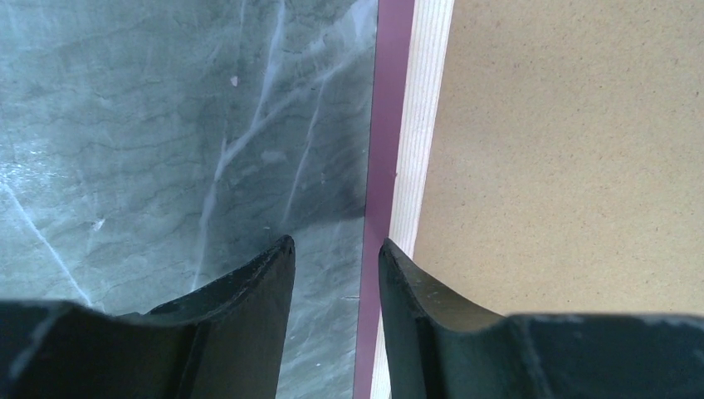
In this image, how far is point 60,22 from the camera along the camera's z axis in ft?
0.279

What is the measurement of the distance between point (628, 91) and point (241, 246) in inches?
7.58

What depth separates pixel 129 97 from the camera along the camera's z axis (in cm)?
9.9

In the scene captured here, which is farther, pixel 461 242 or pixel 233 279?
pixel 461 242

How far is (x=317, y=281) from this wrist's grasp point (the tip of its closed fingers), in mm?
32

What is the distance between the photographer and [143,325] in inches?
1.62

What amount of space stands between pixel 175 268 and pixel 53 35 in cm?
8.1

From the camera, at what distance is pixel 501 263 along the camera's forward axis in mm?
204

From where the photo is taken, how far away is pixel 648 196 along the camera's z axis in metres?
0.206

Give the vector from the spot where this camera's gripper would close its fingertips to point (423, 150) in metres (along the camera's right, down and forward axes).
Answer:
(0.037, -0.039, 0.005)

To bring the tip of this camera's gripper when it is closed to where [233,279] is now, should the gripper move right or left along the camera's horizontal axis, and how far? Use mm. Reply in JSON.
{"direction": "left", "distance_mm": 25}

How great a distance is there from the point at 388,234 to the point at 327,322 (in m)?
0.062

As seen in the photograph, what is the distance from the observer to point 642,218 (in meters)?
0.214

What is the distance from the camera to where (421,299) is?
0.083 m

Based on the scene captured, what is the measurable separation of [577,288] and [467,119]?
15.8 centimetres

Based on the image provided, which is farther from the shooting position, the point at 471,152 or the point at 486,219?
the point at 486,219

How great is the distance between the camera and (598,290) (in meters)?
0.240

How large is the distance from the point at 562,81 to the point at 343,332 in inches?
6.60

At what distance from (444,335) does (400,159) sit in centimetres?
11.1

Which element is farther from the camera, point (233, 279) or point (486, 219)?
point (486, 219)

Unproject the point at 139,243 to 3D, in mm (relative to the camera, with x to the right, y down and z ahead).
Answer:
(-72, 14, 121)

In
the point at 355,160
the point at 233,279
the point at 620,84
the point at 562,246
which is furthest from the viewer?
the point at 562,246

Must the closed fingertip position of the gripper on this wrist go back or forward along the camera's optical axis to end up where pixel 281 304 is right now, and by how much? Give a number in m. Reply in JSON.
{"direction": "back", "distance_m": 0.035}

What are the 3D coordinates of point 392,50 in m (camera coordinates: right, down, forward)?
(0.015, -0.054, 0.127)

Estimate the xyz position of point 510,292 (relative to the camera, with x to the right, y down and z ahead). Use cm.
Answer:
(9.8, 5.5, 21.9)

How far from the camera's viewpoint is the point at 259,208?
0.137 metres

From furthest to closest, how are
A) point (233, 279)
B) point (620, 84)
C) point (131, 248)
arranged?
point (620, 84) > point (131, 248) > point (233, 279)
